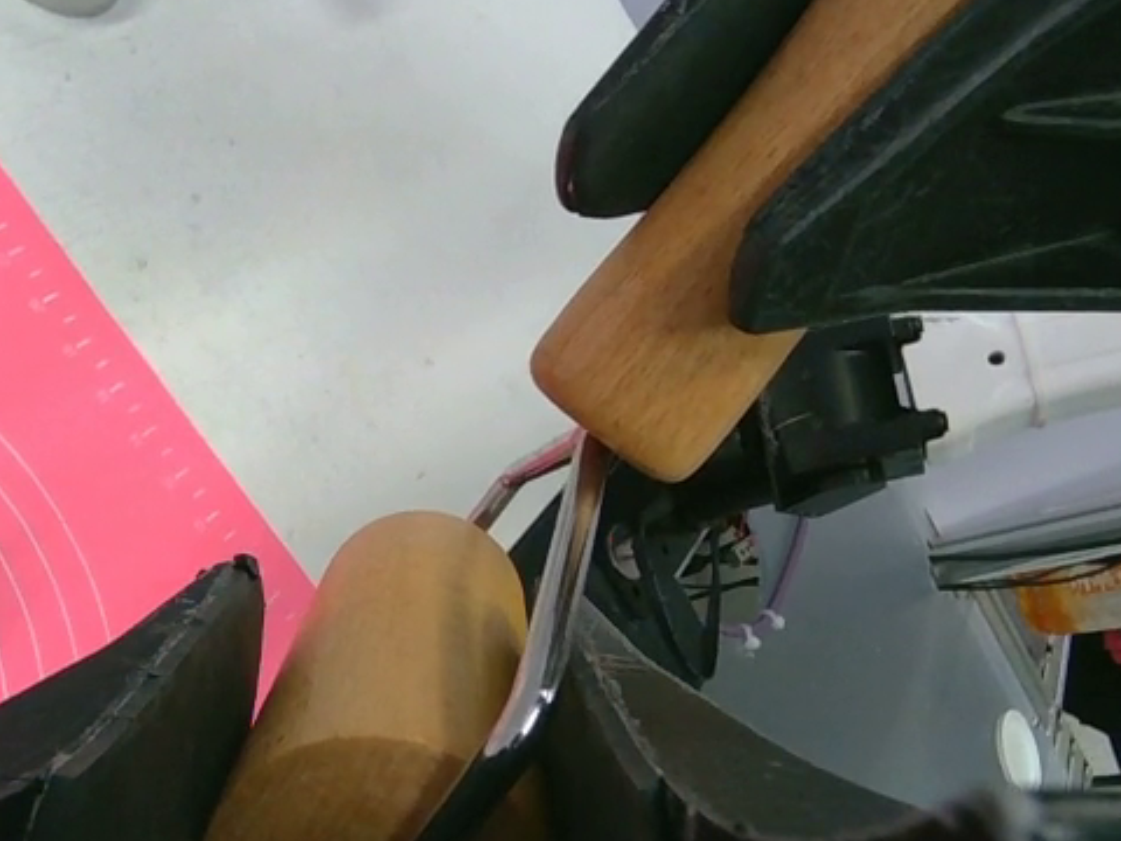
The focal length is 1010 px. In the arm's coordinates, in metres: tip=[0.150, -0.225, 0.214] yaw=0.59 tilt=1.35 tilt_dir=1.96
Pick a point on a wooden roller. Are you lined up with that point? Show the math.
Wooden roller: pixel (648, 367)
Spot straight below the gripper: (391, 594)
Gap right in the image ≈ 0.005 m
Gap up in the image ≈ 0.022 m
Image right, in the arm's axes = (cos(yaw), sin(yaw)) = (cos(0.59), sin(0.59)) = (0.831, 0.556)
Image up, in the arm's axes = (-sin(yaw), cos(yaw)) = (-0.556, 0.831)
Move = gap right * image right + gap up * image up = 0.005 * (0.831, 0.556) + 0.022 * (-0.556, 0.831) = (-0.008, 0.021) m
New position = tip + move = (0.150, -0.225) + (-0.008, 0.021) = (0.142, -0.204) m
Length of the move = sqrt((-0.008)^2 + 0.021^2) = 0.022 m
Lined up (within 0.02 m)? 0.022 >= 0.02, so no
